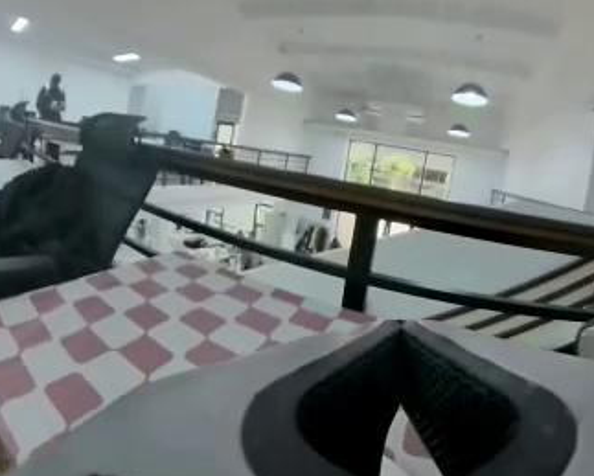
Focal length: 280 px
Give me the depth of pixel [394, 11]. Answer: Roughly 3161mm from the viewpoint.
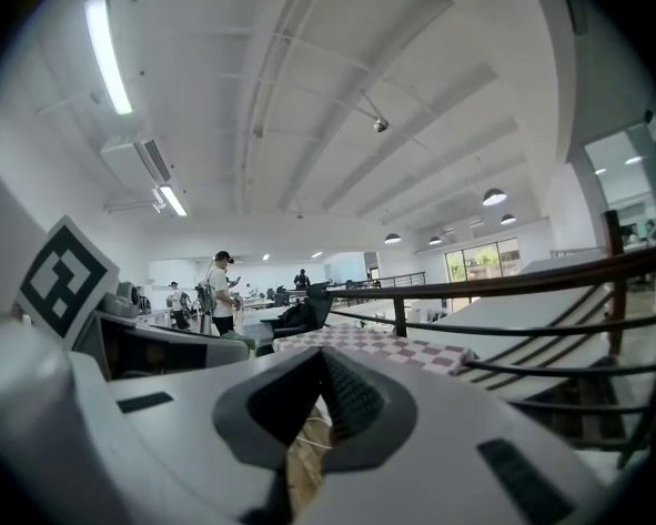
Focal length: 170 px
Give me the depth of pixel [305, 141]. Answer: Roughly 2663mm from the viewpoint.
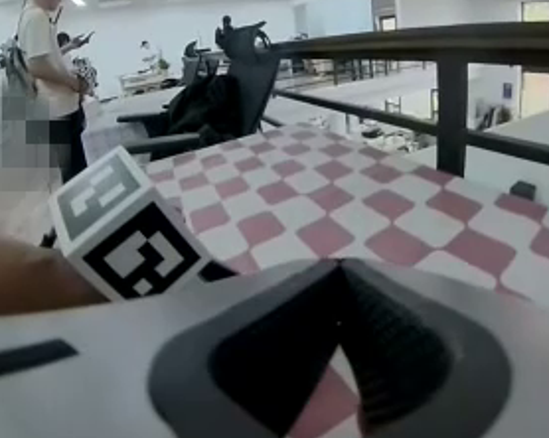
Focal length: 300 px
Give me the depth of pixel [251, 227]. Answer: Roughly 511mm from the viewpoint.
